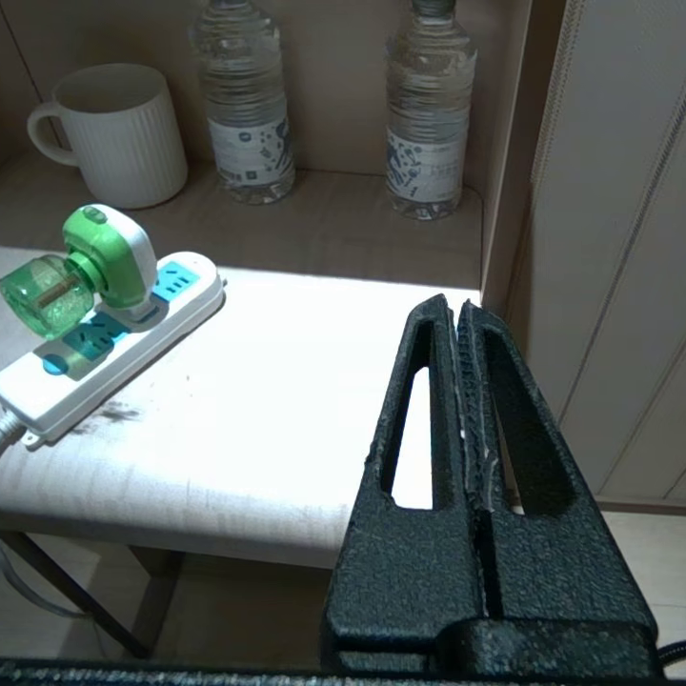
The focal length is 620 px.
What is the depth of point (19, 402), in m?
0.415
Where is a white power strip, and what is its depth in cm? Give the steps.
Location: (70, 373)
Edge pixels: (14, 415), (216, 273)
Apparent size = √((216 - 14)² + (415 - 273)²) = 247 px
Actual size ≈ 17.5 cm
Distance from the camera = focal length × actual size / apparent size = 620 × 17.5 / 247 = 43.9 cm
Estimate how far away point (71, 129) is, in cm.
53.9
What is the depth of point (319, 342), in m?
0.485
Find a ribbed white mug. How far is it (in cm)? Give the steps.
Location: (91, 96)
Edge pixels: (45, 154), (176, 122)
Apparent size = √((176 - 45)² + (154 - 122)²) = 135 px
Actual size ≈ 13.1 cm
Distance from the camera = focal length × actual size / apparent size = 620 × 13.1 / 135 = 60.2 cm
